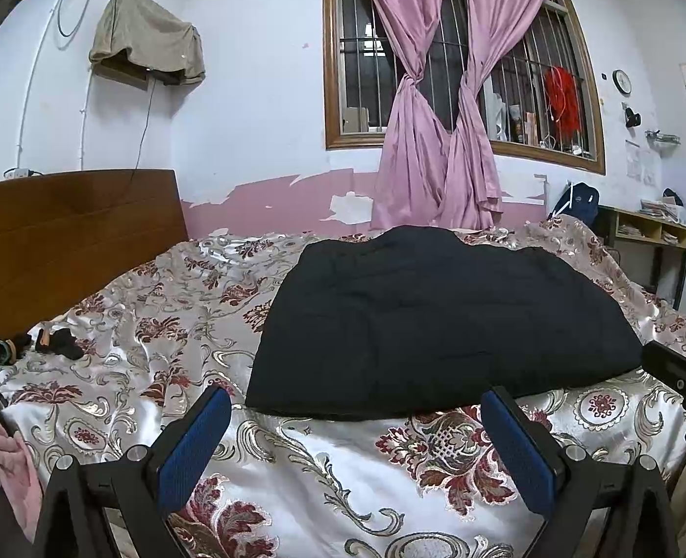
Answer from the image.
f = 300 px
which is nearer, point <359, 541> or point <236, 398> point <359, 541>
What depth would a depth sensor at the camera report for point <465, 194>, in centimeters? about 139.1 cm
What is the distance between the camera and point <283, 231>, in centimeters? about 158.2 cm
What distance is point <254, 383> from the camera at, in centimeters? about 30.5 cm
